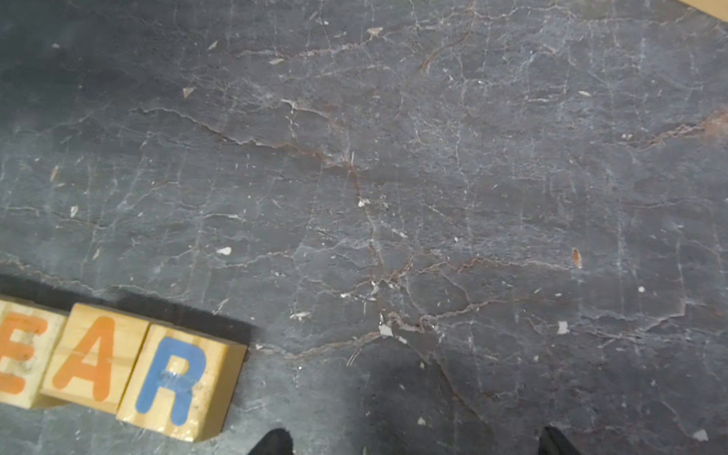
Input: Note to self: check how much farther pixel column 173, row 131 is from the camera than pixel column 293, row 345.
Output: 3.9 centimetres
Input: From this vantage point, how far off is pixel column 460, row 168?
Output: 14.7 centimetres
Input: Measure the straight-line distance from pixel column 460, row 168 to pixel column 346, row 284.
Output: 6.3 centimetres
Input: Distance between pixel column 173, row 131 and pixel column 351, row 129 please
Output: 8.0 centimetres
